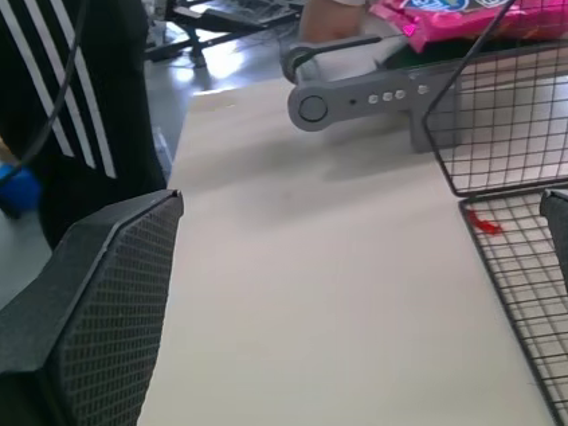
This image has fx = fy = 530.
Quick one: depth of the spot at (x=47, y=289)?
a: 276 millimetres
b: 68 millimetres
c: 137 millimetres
b: 68 millimetres
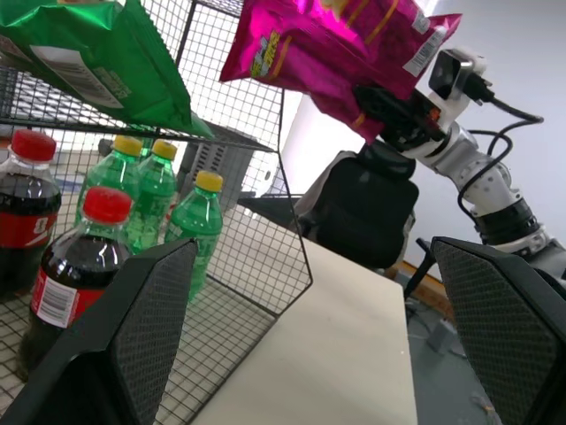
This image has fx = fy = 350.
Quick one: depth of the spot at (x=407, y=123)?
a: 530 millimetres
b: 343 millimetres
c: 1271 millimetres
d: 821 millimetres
b: 343 millimetres
